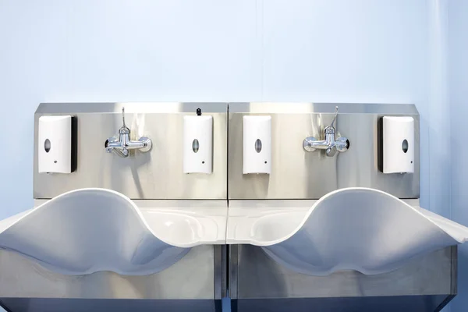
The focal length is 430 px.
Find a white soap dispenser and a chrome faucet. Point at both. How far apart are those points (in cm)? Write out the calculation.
White soap dispenser: at (198, 143), depth ≈ 183.4 cm
Chrome faucet: at (327, 141), depth ≈ 183.8 cm
Offset in the image plane ≈ 54.9 cm
Depth offset = 183.8 − 183.4 = 0.4 cm
Distance = √(offset in the image plane² + depth offset²) = √(54.9² + 0.4²) = 54.9 cm
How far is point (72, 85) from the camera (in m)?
1.990
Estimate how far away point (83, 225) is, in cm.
138.0
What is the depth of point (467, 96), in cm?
190.6
